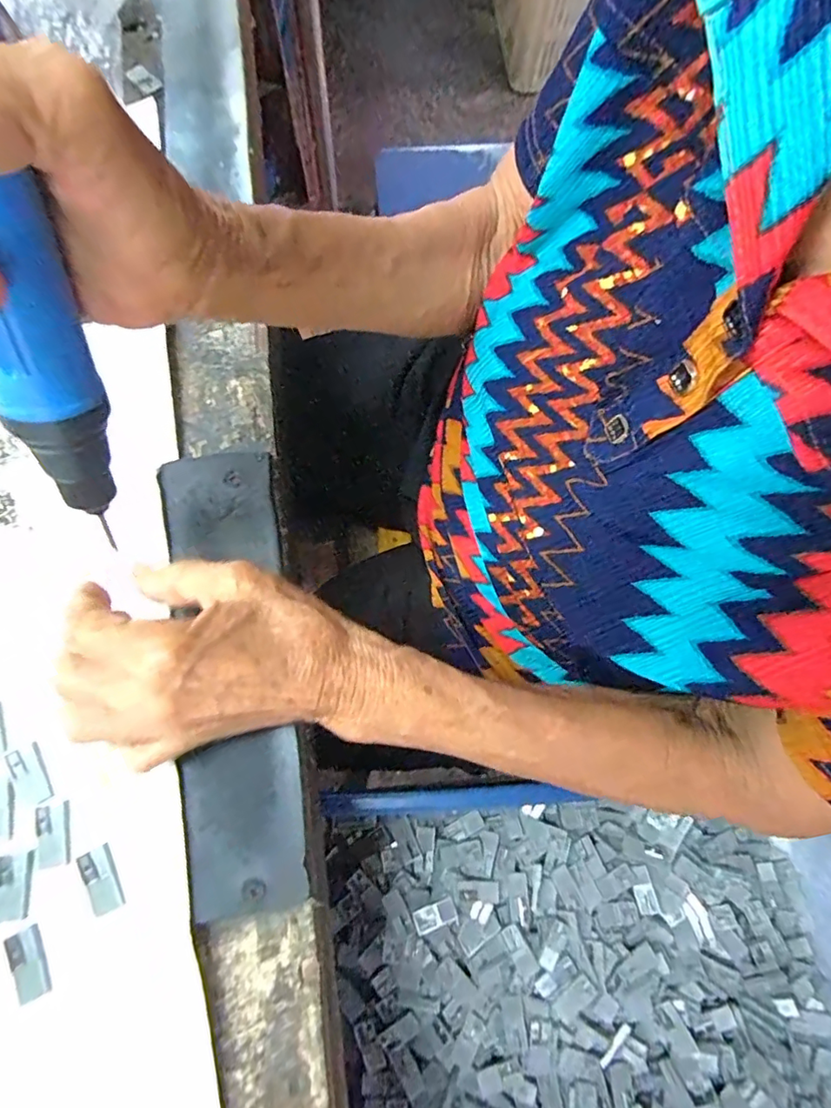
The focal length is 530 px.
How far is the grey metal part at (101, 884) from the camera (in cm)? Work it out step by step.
Opposite edges: (91, 850), (112, 911)
Real size ~ 2.8 cm
Size in pixels = sqrt((112 - 91)**2 + (911 - 850)**2) = 65 px
Distance = focal length * real size / size in pixels = 530 * 2.8 / 65 = 22.8 cm
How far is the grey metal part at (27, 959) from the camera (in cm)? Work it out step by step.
Opposite edges: (19, 931), (37, 999)
Real size ~ 3.0 cm
Size in pixels = sqrt((37 - 19)**2 + (999 - 931)**2) = 70 px
Distance = focal length * real size / size in pixels = 530 * 3.0 / 70 = 22.7 cm
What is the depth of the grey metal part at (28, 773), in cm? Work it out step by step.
Opposite edges: (17, 749), (38, 805)
Real size ~ 2.8 cm
Size in pixels = sqrt((38 - 17)**2 + (805 - 749)**2) = 60 px
Distance = focal length * real size / size in pixels = 530 * 2.8 / 60 = 24.7 cm
